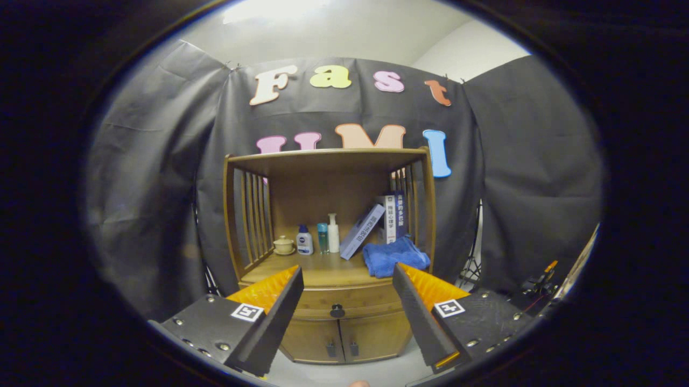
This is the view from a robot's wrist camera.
(1) the depth at pixel (342, 127) in cm? Just the number.
Solution: 79.7
(2) Please estimate how far pixel (342, 127) lies from pixel (357, 307). Answer in cm. Just the number.
Solution: 85.2
(3) Which has the larger distance to the camera, pixel (262, 300) or pixel (357, 307)?
Solution: pixel (357, 307)
(4) Let me know the depth of pixel (337, 88). Answer in cm. Just the number.
Solution: 79.6
(5) Pixel (428, 153) — depth in cm? Just the number.
Solution: 46.9
(6) Camera distance of pixel (286, 139) in cm? Just the number.
Solution: 76.5
(7) What's the length of the vector from pixel (428, 153) to pixel (337, 88) in cm? Just the number.
Solution: 71.2
(8) Tell me the distance from the viewpoint to pixel (322, 194). Answer in cm. Just the number.
Solution: 76.6
